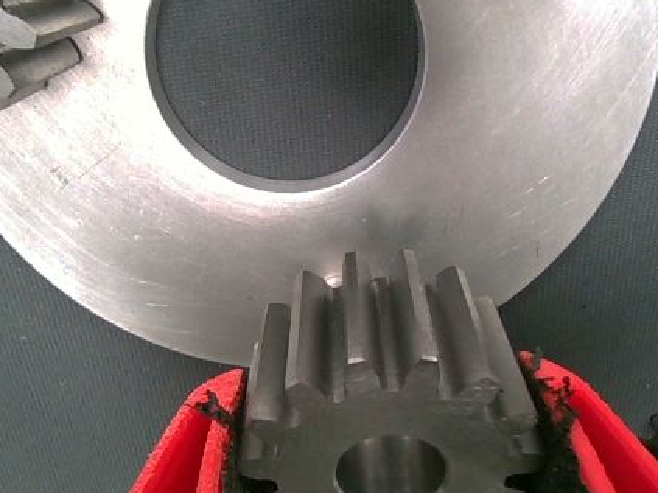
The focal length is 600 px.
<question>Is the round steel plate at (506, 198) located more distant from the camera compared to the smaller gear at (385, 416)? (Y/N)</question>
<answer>Y</answer>
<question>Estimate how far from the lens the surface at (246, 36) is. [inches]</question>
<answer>4.4 inches</answer>
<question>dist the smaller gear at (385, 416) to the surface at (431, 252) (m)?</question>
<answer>0.054 meters</answer>
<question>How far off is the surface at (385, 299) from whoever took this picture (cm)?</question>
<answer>8.8 centimeters</answer>
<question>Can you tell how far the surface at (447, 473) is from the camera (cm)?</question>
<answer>8.1 centimeters</answer>
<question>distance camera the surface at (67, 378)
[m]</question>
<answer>0.148 meters</answer>
